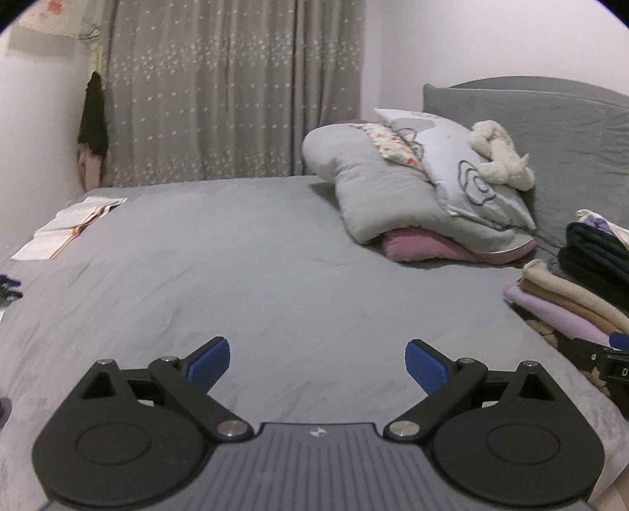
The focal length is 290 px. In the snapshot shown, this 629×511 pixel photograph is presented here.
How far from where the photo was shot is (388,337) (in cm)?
49.2

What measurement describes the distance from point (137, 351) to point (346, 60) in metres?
2.679

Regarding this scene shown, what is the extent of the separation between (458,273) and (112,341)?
791 millimetres

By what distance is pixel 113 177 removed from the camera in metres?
2.050

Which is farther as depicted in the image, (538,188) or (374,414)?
(538,188)

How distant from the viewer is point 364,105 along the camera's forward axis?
234.6 centimetres

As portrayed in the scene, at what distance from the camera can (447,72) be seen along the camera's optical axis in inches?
52.54

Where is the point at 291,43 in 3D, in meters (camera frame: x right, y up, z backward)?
(-0.213, 1.927, -1.874)

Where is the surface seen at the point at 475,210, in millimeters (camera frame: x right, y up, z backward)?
(423, 170, -687)

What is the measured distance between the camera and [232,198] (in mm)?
1178

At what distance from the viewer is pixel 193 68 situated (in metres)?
1.843

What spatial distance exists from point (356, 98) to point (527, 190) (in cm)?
206.4

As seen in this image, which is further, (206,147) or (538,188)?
(206,147)

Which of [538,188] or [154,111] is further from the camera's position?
[154,111]

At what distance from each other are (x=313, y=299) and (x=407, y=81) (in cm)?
211.7

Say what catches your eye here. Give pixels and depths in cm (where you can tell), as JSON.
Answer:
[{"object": "pink blanket", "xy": [428, 245], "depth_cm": 69.9}, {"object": "cream plush toy", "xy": [499, 153], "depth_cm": 72.9}, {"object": "sheet", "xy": [256, 275], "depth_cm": 65.4}, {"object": "open book", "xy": [70, 228], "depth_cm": 87.3}, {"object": "curtain", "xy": [235, 98], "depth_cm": 205.9}, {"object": "headboard", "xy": [569, 130]}]

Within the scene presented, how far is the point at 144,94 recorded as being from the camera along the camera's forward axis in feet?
6.037

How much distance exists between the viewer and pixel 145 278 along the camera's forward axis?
2.024 ft
